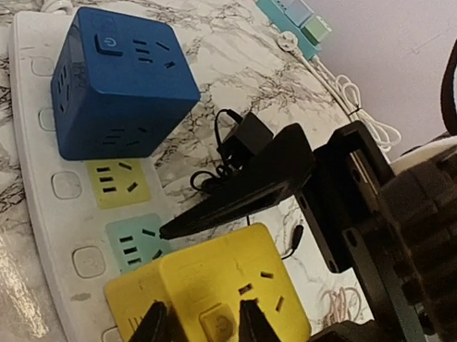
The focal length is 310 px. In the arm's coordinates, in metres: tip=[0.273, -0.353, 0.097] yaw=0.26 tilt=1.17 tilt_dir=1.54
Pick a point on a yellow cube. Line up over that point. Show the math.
Yellow cube: pixel (203, 280)
Where the gripper would land: (201, 315)
Gap right in the picture ≈ 0.001 m
Gap up in the picture ≈ 0.012 m
Picture right, in the arm's axes = (cos(yaw), sin(yaw)) = (cos(0.26), sin(0.26)) = (0.966, 0.257)
Picture up, in the arm's axes = (-sin(yaw), cos(yaw)) = (-0.257, 0.966)
Move = gap right × picture right + gap up × picture up = 0.001 × (0.966, 0.257) + 0.012 × (-0.257, 0.966) = (-0.002, 0.012) m
Goal = tip + move = (0.273, -0.353) + (-0.002, 0.012) = (0.271, -0.341) m
Length of the move = √((-0.002)² + 0.012²) = 0.012 m
Already lined up (within 0.02 m)? 0.012 < 0.02, so yes
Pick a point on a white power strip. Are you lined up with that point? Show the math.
White power strip: pixel (78, 259)
Where the gripper would land: (201, 315)
Gap right in the picture ≈ -0.032 m
Gap up in the picture ≈ 0.027 m
Picture right, in the arm's axes = (cos(yaw), sin(yaw)) = (cos(0.26), sin(0.26)) = (0.966, 0.257)
Picture up, in the arm's axes = (-sin(yaw), cos(yaw)) = (-0.257, 0.966)
Move = gap right × picture right + gap up × picture up = -0.032 × (0.966, 0.257) + 0.027 × (-0.257, 0.966) = (-0.038, 0.018) m
Goal = tip + move = (0.273, -0.353) + (-0.038, 0.018) = (0.235, -0.335) m
Length of the move = √((-0.038)² + 0.018²) = 0.042 m
Lined up (within 0.02 m)? 0.042 ≥ 0.02, so no
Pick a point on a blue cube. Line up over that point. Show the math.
Blue cube: pixel (123, 85)
Where the gripper would land: (201, 315)
Gap right in the picture ≈ -0.040 m
Gap up in the picture ≈ 0.087 m
Picture right, in the arm's axes = (cos(yaw), sin(yaw)) = (cos(0.26), sin(0.26)) = (0.966, 0.257)
Picture up, in the arm's axes = (-sin(yaw), cos(yaw)) = (-0.257, 0.966)
Move = gap right × picture right + gap up × picture up = -0.040 × (0.966, 0.257) + 0.087 × (-0.257, 0.966) = (-0.061, 0.074) m
Goal = tip + move = (0.273, -0.353) + (-0.061, 0.074) = (0.212, -0.279) m
Length of the move = √((-0.061)² + 0.074²) = 0.096 m
Already lined up (within 0.02 m)? 0.096 ≥ 0.02, so no
